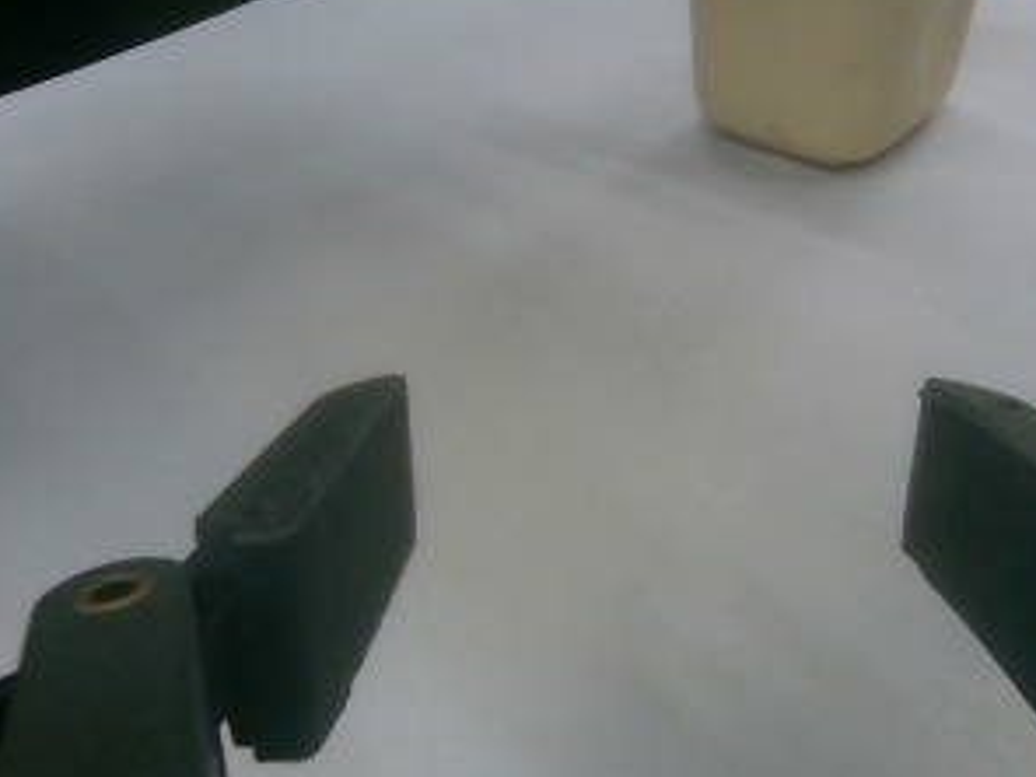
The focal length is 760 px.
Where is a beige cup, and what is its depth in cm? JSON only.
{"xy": [831, 29], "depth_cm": 24.3}
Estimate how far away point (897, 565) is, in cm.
17.1
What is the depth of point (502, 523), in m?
0.190
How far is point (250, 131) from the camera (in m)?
0.361
